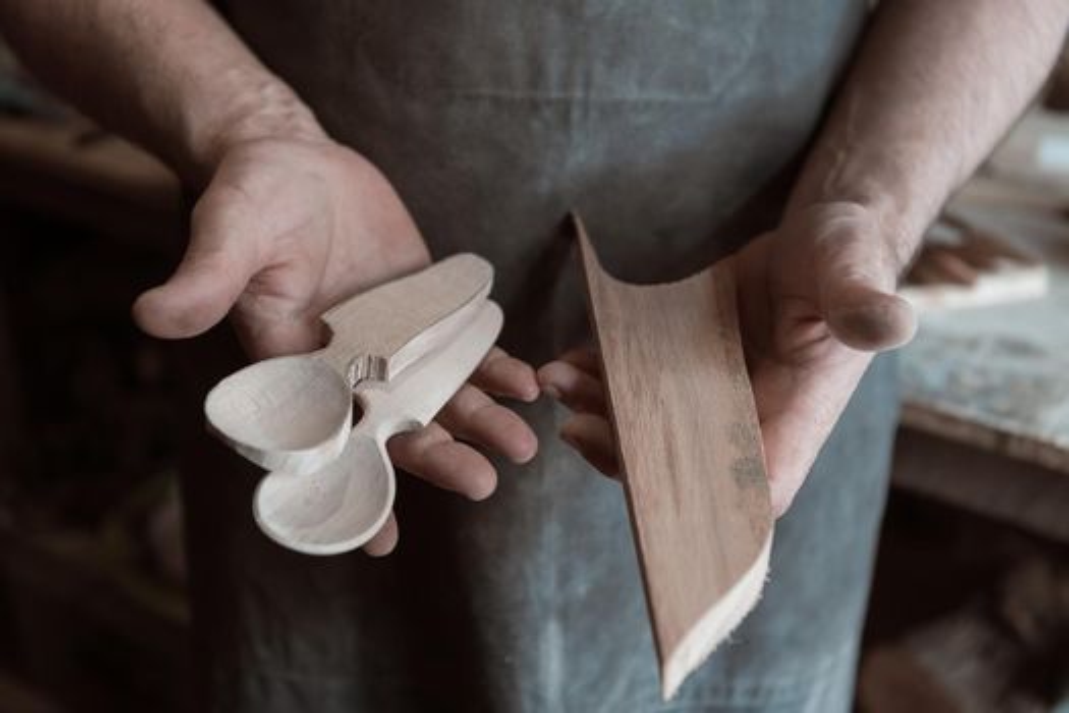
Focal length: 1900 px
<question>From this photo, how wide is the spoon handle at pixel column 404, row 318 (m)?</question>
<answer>0.032 meters</answer>
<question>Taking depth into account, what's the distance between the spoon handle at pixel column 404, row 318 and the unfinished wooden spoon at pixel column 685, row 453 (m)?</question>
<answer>0.134 meters</answer>
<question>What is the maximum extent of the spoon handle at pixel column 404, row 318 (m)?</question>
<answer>0.076 meters</answer>
